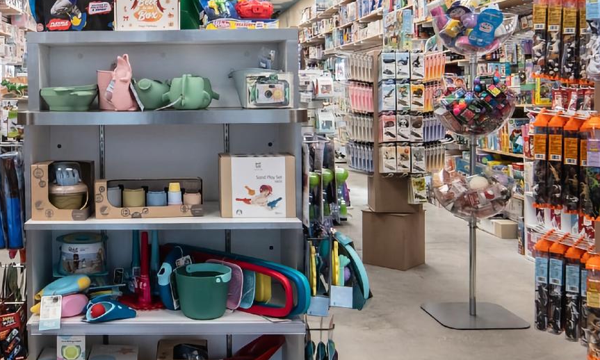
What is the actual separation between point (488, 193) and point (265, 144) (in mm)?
1751

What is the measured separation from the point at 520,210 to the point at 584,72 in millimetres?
4007

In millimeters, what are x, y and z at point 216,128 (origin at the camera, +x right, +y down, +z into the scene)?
(-309, -193, 2765)

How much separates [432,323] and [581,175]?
1.69 meters

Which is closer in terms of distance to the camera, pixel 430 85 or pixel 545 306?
pixel 545 306

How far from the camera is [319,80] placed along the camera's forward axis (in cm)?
598

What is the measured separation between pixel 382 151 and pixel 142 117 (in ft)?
10.5

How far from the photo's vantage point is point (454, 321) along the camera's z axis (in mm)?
4123

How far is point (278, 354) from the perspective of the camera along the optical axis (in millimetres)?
2828

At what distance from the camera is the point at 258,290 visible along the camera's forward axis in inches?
99.7

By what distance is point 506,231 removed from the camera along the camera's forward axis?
261 inches

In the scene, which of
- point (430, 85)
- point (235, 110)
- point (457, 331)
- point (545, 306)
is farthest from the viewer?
point (430, 85)

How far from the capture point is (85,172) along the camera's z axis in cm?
257

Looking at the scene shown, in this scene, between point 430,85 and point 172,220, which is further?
point 430,85

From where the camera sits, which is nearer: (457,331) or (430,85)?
(457,331)

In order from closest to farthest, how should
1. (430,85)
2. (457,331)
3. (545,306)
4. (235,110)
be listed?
(235,110), (545,306), (457,331), (430,85)

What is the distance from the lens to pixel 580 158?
2.68 metres

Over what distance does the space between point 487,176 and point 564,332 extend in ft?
4.67

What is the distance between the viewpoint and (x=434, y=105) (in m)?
5.40

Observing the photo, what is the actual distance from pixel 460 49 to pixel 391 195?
1.68 m

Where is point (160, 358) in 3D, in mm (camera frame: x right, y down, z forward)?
(-487, 623, 2623)

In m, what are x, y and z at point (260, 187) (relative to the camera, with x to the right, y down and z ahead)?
(-0.13, 0.03, 2.44)

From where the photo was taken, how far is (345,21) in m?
12.4
